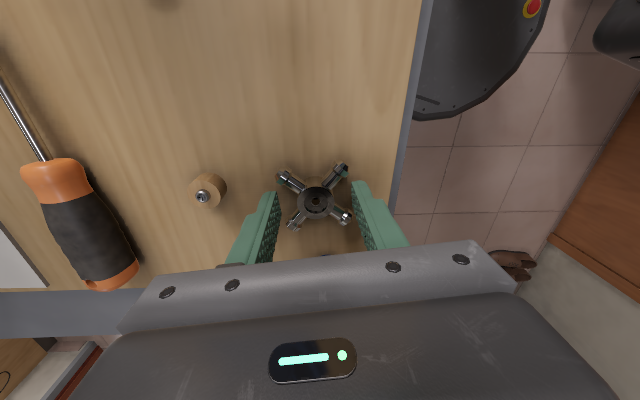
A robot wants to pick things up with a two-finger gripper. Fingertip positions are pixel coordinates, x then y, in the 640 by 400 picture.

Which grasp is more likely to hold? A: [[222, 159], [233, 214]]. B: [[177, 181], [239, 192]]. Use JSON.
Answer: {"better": "B", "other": "slips"}

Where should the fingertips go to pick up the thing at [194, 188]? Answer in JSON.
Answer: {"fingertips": [[181, 167], [235, 207]]}

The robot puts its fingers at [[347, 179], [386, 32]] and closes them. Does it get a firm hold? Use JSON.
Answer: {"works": false, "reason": "slips"}

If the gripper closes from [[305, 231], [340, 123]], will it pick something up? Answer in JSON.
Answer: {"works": true}

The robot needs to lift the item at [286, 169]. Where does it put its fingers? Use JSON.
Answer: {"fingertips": [[270, 194], [354, 191]]}

